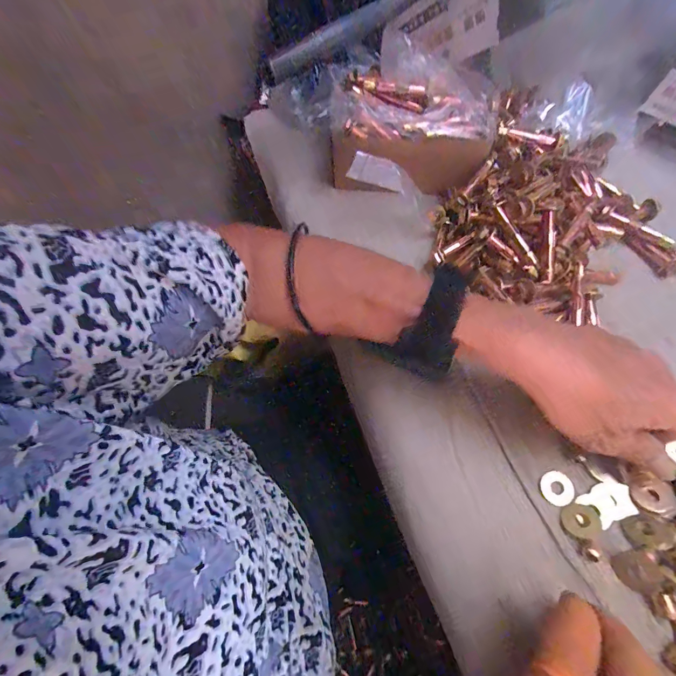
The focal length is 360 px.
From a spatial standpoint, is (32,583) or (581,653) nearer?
(32,583)

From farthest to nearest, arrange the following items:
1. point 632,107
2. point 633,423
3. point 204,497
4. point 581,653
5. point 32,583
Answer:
point 632,107 → point 204,497 → point 633,423 → point 581,653 → point 32,583

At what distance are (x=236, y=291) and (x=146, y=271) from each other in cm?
4.9

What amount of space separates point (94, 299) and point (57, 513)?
95mm

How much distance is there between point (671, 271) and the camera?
31.5cm

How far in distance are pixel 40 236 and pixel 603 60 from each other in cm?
55.9

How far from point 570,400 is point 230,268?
0.210 metres

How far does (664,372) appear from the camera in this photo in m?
0.205

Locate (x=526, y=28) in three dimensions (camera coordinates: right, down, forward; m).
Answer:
(0.160, -0.263, 0.303)

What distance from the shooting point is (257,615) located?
8.67 inches

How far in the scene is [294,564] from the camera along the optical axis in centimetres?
28.9

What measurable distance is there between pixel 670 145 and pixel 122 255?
537mm

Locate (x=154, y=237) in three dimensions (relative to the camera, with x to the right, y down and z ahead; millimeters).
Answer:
(-99, -55, 194)

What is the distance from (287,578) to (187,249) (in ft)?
0.825

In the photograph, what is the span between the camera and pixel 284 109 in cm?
40.8

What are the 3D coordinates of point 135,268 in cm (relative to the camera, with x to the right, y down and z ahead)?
(-9.8, -3.4, 17.3)

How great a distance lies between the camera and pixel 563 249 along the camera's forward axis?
29.9 centimetres

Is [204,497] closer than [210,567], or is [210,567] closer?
[210,567]

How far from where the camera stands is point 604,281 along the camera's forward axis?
1.008ft

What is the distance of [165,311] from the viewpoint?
0.183 m

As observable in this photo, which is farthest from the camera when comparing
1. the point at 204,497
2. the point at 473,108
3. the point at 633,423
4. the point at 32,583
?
the point at 473,108

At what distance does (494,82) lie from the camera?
1.164 ft

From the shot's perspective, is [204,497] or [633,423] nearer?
[633,423]
